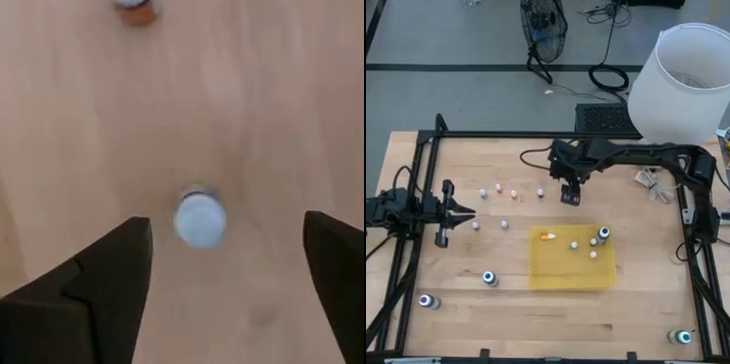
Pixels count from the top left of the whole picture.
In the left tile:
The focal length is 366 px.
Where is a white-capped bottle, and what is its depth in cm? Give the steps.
Position in the image: (198, 217)
Endpoints: (176, 208), (225, 228)
Size in the image = sqrt((225 - 176)**2 + (228 - 208)**2) = 53 px
Actual size ~ 1.8 cm
Depth = focal length * actual size / size in the image = 366 * 1.8 / 53 = 12.4 cm
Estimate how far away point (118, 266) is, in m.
0.072
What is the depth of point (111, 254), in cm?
7.5
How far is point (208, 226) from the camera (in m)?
0.120
